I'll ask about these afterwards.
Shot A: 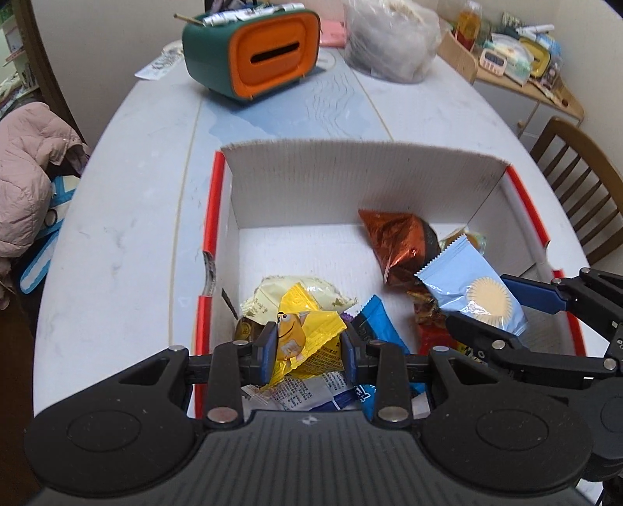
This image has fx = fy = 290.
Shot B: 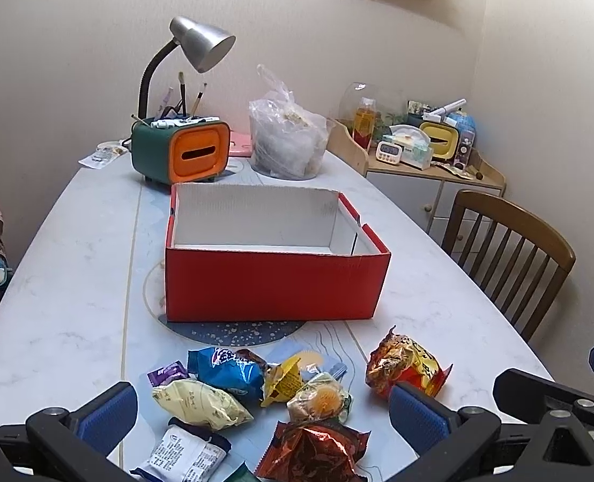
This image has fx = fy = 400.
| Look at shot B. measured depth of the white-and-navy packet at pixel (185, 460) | 29.6 cm |
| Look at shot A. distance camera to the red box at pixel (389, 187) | 26.4 cm |
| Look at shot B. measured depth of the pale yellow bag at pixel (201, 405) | 31.6 cm |
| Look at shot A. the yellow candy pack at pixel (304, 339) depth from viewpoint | 14.0 cm |
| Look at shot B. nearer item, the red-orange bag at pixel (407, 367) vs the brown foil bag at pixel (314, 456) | the brown foil bag |
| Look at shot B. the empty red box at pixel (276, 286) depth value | 48.0 cm |
